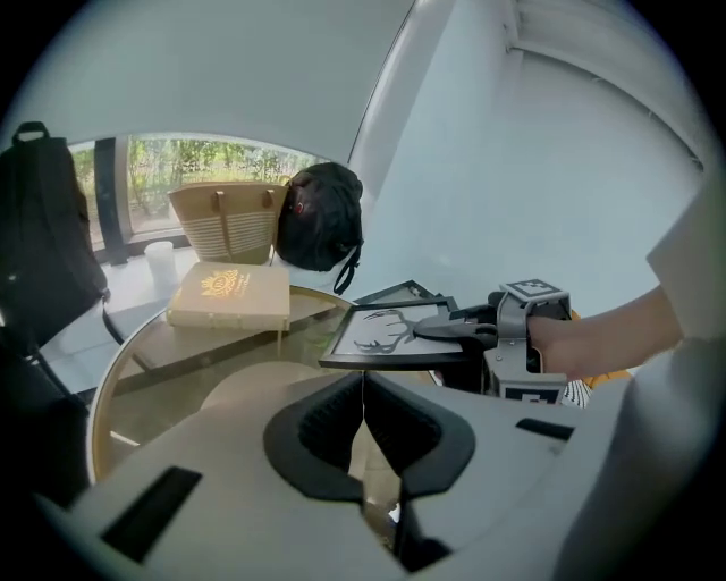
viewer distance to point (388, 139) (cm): 59.7
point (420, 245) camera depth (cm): 135.4
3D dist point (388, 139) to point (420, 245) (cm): 88.8
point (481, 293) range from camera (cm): 141.3
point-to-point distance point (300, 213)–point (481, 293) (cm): 161.3
